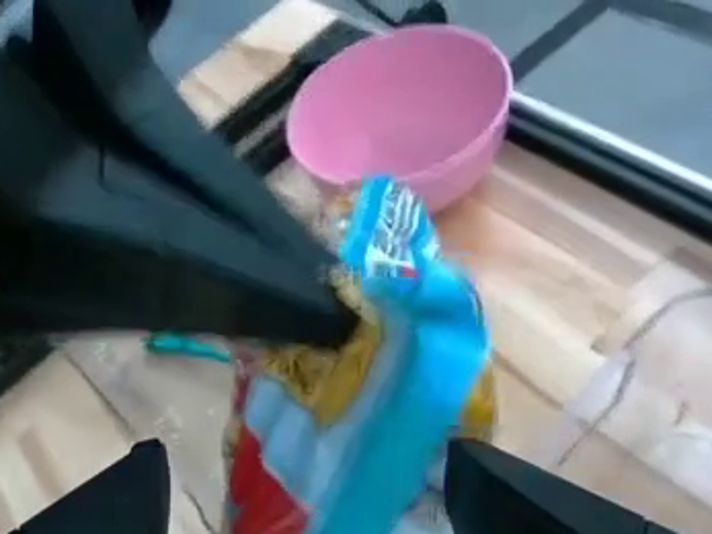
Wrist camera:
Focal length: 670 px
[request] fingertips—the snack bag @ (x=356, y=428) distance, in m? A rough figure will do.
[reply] I'd put it at 0.01 meters.
